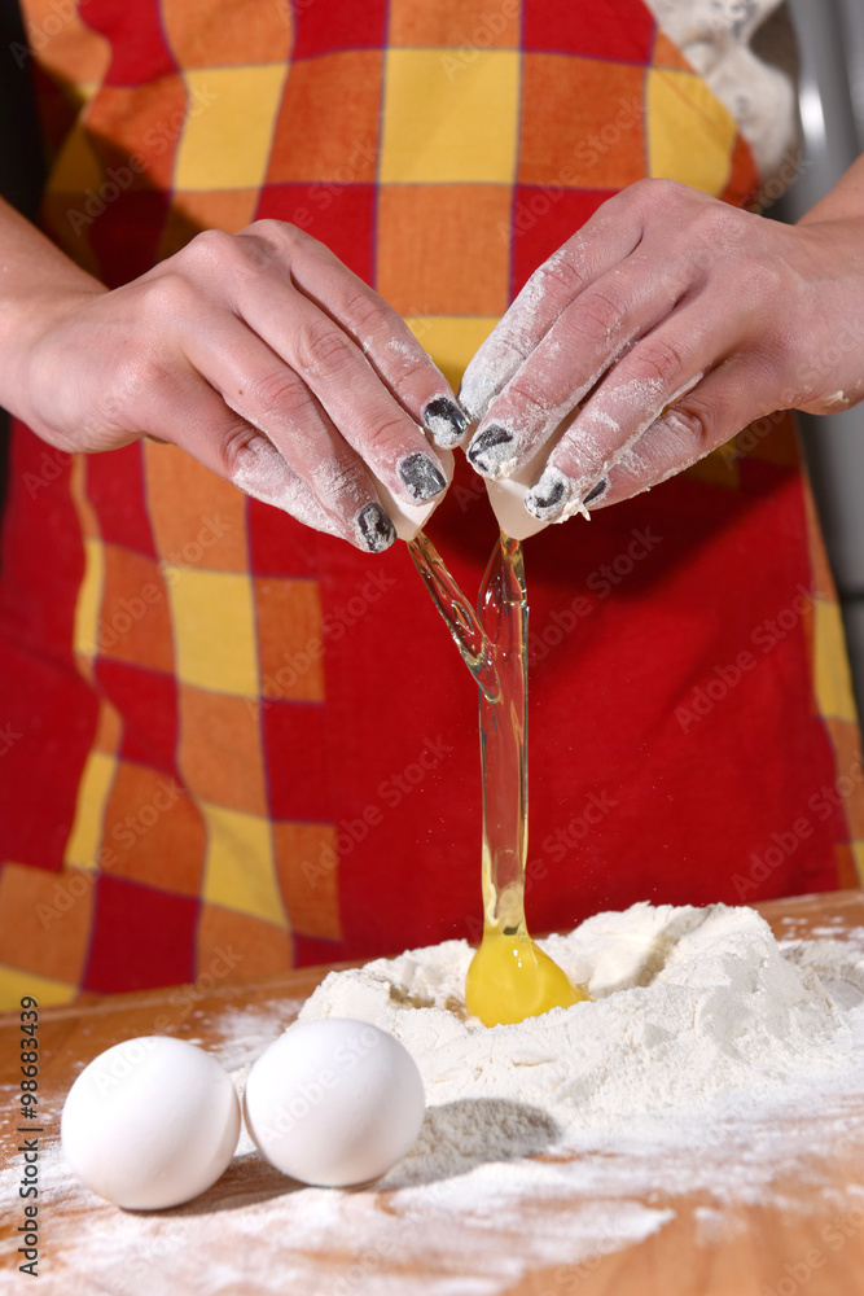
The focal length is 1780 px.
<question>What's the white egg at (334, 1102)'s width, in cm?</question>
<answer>4.5 cm</answer>
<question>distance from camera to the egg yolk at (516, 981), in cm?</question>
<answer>53.6 cm</answer>
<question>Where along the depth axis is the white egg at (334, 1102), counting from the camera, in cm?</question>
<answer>44.1 cm</answer>
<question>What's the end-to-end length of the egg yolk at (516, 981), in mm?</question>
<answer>38 mm</answer>
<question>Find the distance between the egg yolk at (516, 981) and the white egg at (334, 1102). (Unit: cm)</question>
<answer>10.8 cm</answer>
